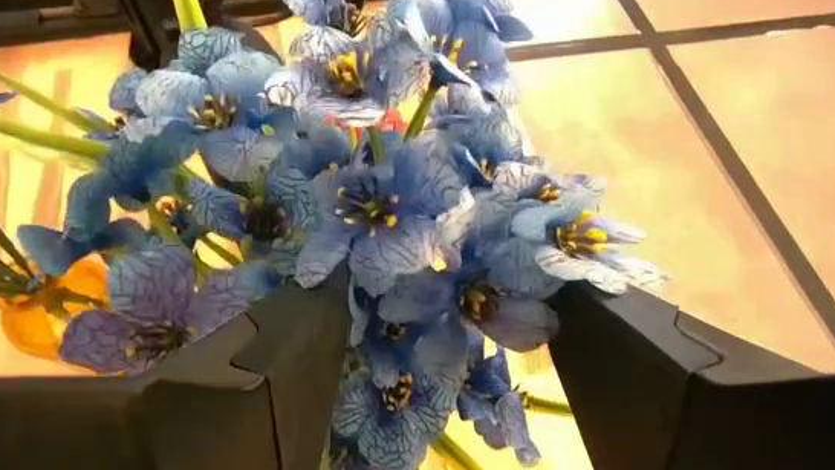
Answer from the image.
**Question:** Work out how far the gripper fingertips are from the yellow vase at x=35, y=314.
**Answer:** 301 millimetres

